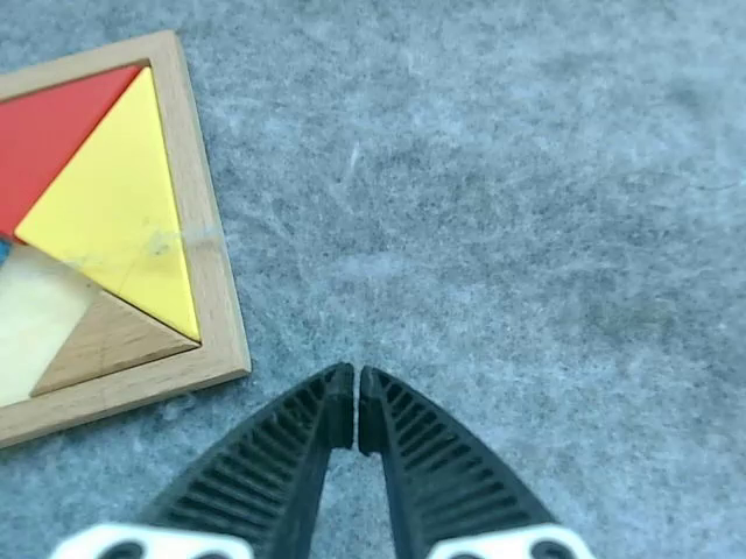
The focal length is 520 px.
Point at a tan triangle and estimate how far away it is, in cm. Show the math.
Location: (114, 338)
Endpoints: (94, 302), (115, 371)
Apparent size = sqrt((115 - 94)^2 + (371 - 302)^2) = 72 px
Actual size: about 2.1 cm
Depth = focal length * actual size / apparent size = 520 * 2.1 / 72 = 15.2 cm
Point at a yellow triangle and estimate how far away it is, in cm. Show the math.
Location: (105, 218)
Endpoints: (16, 232), (174, 203)
Apparent size = sqrt((174 - 16)^2 + (232 - 203)^2) = 161 px
Actual size: about 4.7 cm
Depth = focal length * actual size / apparent size = 520 * 4.7 / 161 = 15.2 cm
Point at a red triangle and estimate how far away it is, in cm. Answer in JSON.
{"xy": [44, 125], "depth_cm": 16.7}
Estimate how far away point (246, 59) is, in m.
0.181
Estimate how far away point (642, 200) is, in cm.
15.5
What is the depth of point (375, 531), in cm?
13.6
